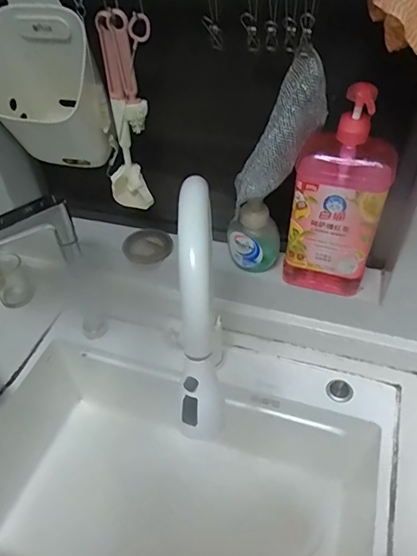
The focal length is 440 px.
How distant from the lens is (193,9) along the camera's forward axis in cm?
50.0

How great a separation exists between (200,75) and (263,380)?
1.464ft

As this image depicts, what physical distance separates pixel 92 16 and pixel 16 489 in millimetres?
737

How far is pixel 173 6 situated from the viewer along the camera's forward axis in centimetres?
50.8

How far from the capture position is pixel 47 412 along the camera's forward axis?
0.755 meters

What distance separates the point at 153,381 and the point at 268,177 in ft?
1.447

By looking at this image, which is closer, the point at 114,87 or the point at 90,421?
the point at 114,87

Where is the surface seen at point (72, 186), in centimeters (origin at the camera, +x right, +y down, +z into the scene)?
(-23.0, -15.3, 74.6)

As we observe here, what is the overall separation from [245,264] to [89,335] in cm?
30.8

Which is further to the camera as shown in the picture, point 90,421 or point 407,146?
point 90,421

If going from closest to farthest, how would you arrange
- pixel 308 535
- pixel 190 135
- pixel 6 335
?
pixel 190 135, pixel 308 535, pixel 6 335

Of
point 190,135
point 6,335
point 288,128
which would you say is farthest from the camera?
point 6,335

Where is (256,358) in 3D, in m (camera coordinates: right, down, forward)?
(0.079, 0.134, 0.719)

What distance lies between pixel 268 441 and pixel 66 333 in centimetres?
41.6

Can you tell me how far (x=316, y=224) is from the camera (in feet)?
1.925

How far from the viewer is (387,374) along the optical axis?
2.264ft

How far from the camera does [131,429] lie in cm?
81.3

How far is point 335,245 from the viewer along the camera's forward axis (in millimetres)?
601

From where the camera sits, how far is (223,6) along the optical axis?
492mm

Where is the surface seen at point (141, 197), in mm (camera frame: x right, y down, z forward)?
(-106, -124, 691)

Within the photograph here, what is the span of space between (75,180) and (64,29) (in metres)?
0.215

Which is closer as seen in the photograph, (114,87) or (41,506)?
(114,87)

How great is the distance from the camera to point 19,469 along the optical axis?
739 mm
